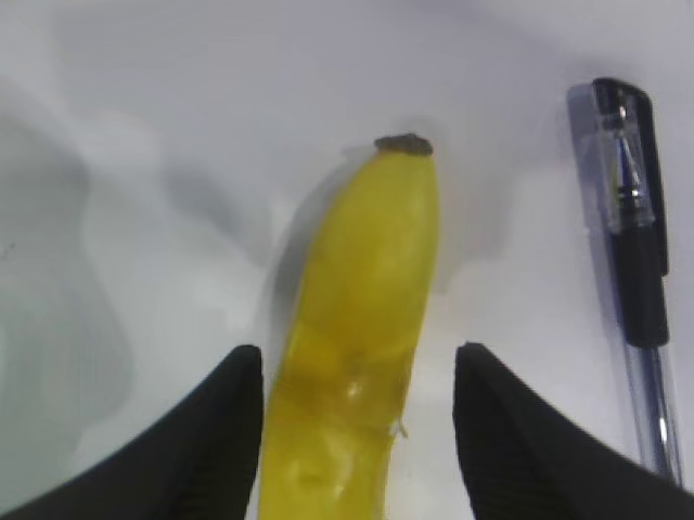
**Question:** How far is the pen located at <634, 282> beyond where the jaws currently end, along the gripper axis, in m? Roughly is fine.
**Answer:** Approximately 0.02m.

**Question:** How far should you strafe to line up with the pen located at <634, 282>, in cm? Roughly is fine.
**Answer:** I'd say 7cm to the right.

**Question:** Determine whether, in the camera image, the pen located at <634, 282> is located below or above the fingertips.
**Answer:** The pen located at <634, 282> appears above the fingertips in the camera image.

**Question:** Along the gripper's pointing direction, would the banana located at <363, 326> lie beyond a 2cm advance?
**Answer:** no

